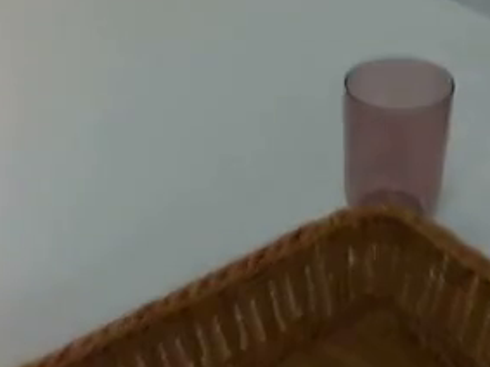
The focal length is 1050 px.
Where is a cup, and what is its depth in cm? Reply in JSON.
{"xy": [399, 97], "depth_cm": 68.5}
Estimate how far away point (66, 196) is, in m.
0.74
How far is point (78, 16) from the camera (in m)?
0.97
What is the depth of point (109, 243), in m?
0.70
